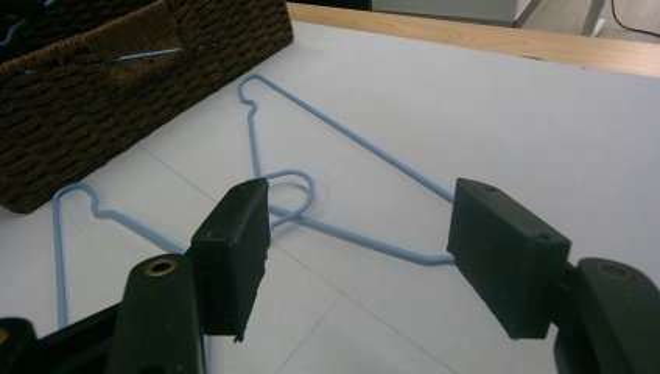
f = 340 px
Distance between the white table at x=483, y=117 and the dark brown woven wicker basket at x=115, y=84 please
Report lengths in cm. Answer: 34.5
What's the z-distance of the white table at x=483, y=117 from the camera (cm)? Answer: 29.0
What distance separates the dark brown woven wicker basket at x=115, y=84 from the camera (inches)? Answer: 12.9
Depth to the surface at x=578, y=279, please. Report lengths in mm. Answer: 65
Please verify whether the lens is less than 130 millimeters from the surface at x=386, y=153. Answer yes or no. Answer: No.
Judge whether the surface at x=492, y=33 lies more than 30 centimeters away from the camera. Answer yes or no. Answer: Yes.
